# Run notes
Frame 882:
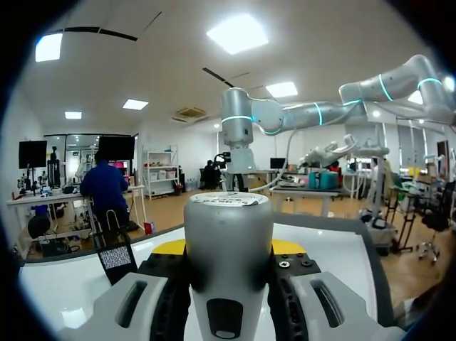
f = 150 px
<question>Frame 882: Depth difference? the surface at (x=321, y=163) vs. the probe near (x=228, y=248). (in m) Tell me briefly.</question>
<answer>Roughly 1.31 m.</answer>
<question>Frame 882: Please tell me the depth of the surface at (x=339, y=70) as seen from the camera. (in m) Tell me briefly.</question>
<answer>It's roughly 1.61 m from the lens.</answer>
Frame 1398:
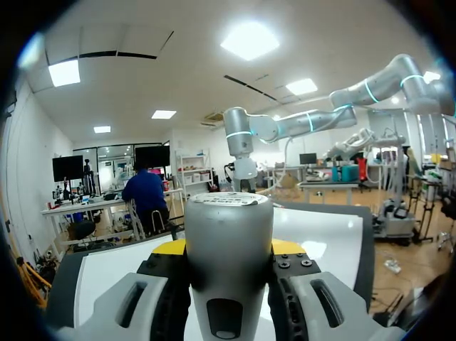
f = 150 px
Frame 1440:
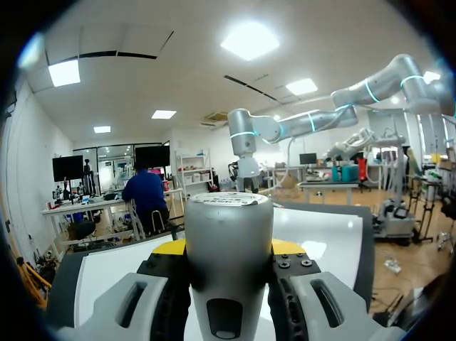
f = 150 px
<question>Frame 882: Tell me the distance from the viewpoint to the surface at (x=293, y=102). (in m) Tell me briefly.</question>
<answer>The camera is 3.39 m from the surface at (x=293, y=102).</answer>
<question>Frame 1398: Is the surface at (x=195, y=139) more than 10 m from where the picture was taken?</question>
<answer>nope</answer>
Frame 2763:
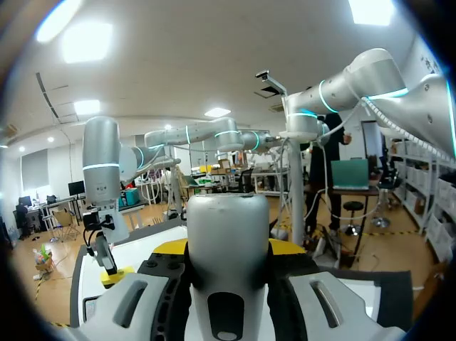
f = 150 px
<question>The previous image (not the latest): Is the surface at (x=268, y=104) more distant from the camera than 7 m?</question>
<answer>nope</answer>
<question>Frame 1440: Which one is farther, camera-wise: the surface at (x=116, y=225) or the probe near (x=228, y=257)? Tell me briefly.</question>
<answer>The farther one is the surface at (x=116, y=225).</answer>
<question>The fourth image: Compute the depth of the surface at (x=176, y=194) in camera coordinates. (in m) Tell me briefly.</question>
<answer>I'd estimate 2.34 m.</answer>
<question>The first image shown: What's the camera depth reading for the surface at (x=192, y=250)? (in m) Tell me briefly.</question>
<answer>Roughly 0.07 m.</answer>
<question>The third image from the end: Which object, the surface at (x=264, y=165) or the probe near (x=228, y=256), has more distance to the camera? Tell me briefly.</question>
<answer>The surface at (x=264, y=165), by depth.</answer>
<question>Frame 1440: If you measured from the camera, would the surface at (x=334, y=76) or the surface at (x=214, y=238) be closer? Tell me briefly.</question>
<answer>Pretty sure it's the surface at (x=214, y=238).</answer>
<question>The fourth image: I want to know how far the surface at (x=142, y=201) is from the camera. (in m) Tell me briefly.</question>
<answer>It's 1.51 m away.</answer>
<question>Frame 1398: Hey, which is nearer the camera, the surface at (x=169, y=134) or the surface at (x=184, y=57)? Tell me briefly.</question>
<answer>It's the surface at (x=184, y=57).</answer>
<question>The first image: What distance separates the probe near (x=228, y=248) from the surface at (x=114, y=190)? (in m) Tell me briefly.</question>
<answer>Around 1.60 m, point to point.</answer>
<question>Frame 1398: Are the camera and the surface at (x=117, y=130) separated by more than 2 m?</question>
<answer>yep</answer>
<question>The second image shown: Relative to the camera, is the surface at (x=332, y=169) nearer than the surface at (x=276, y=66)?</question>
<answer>yep</answer>
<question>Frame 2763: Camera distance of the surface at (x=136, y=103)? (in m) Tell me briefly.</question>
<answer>Estimated at 2.57 m.</answer>
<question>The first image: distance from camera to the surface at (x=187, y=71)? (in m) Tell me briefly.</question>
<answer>2.06 m from the camera.</answer>
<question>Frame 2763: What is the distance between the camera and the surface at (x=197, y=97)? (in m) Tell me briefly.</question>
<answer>Depth: 3.07 m.</answer>
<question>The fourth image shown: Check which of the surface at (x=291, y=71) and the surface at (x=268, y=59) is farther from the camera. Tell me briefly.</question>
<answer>the surface at (x=291, y=71)</answer>
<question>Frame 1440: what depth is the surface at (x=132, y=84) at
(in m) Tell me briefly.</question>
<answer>1.90 m from the camera.</answer>
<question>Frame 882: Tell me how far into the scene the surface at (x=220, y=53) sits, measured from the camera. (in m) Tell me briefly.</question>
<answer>1.67 m.</answer>
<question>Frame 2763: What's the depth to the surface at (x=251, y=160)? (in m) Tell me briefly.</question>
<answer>It's 3.75 m away.</answer>
